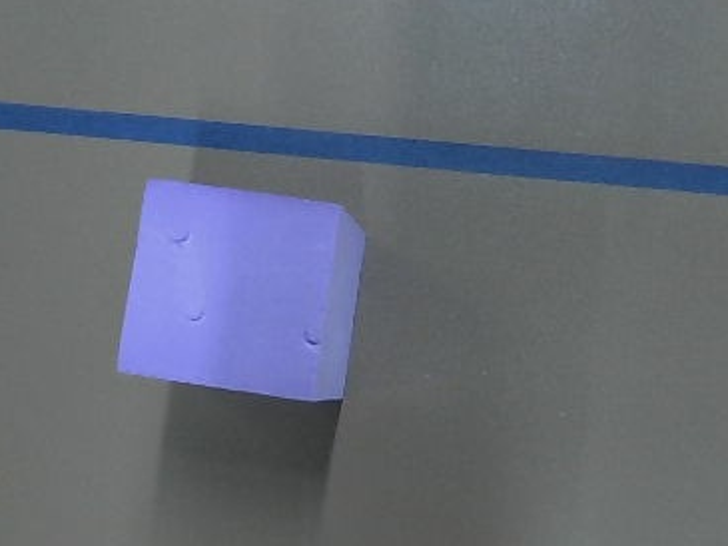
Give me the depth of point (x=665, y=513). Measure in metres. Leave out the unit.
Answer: 0.315
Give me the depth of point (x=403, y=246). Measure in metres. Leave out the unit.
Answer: 0.337
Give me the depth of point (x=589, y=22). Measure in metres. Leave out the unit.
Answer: 0.338
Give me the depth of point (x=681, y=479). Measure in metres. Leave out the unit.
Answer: 0.315
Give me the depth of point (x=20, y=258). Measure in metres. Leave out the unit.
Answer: 0.355
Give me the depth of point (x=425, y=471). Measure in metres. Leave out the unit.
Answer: 0.327
